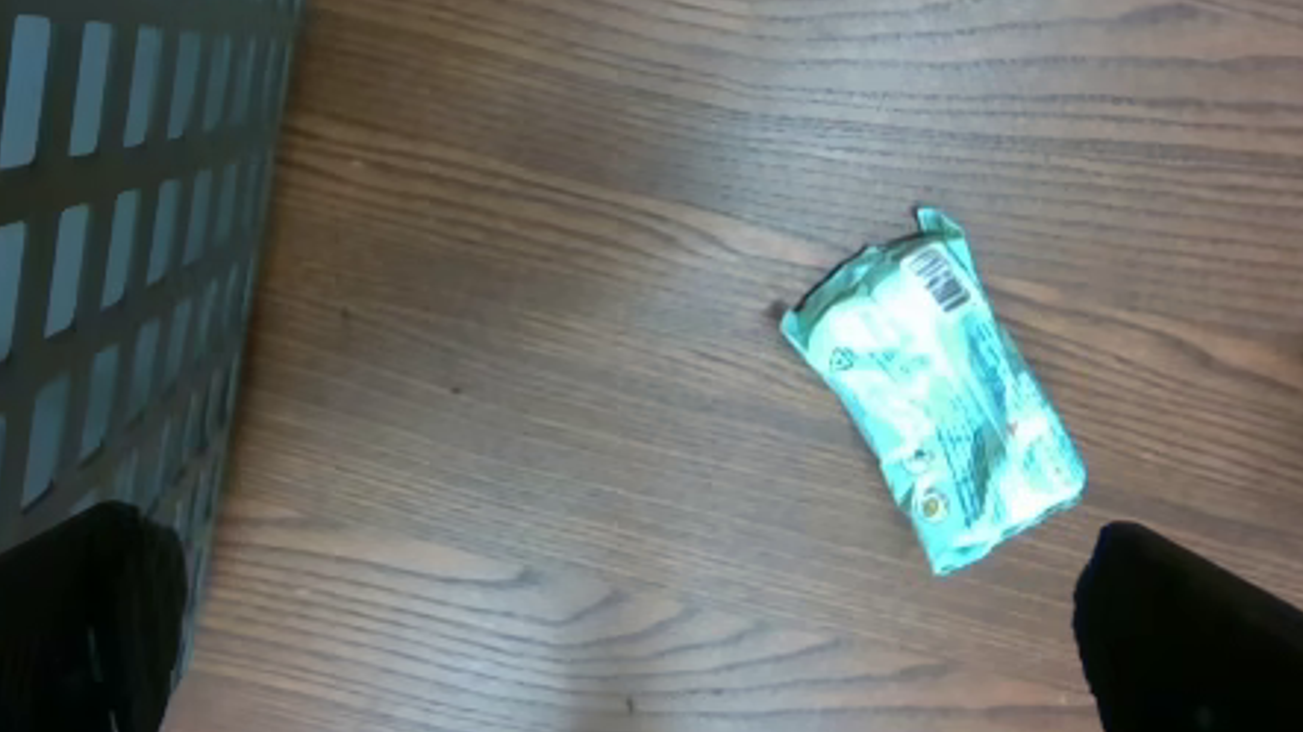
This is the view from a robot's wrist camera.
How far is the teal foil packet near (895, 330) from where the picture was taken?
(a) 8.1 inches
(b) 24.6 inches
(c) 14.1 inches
c
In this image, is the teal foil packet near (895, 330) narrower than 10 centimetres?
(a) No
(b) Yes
b
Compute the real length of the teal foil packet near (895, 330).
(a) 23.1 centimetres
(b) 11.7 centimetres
b
